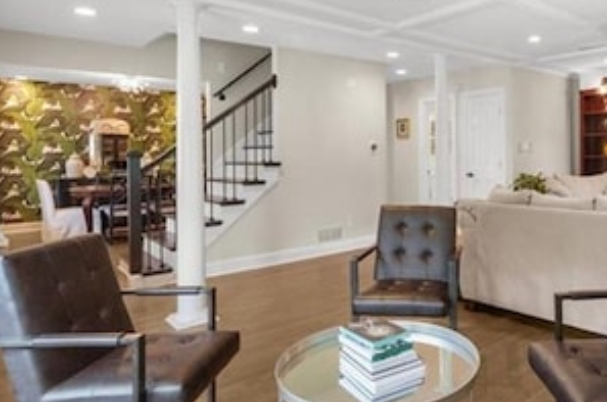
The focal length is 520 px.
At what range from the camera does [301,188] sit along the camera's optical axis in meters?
6.32

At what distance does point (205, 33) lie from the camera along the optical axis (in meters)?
5.32

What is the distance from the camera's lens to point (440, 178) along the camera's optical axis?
6.17 metres

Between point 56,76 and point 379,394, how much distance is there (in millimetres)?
6036

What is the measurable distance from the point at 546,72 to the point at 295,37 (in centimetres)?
402

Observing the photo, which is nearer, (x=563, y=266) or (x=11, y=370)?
(x=11, y=370)

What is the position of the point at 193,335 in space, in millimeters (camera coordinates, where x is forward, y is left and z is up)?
(2553, 427, -568)

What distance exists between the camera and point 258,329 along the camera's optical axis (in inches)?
159

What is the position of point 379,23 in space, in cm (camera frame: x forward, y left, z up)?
(473, -73, 168)

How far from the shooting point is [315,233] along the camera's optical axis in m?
6.49

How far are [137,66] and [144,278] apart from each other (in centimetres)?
244

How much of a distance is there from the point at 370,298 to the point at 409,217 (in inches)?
27.8

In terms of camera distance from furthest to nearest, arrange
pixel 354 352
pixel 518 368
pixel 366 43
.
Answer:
pixel 366 43, pixel 518 368, pixel 354 352

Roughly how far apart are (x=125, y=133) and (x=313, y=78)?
4445 mm

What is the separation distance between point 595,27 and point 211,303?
4351 millimetres

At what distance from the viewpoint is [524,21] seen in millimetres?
4434

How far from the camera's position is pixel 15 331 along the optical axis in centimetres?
223

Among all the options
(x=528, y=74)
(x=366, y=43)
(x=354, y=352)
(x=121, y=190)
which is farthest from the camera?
(x=121, y=190)

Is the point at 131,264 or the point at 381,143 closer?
the point at 131,264

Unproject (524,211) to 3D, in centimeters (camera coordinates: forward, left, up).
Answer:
(337, -153, -8)

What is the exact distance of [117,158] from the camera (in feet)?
31.4

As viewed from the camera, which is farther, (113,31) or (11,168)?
(11,168)

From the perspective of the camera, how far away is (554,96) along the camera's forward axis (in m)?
7.20
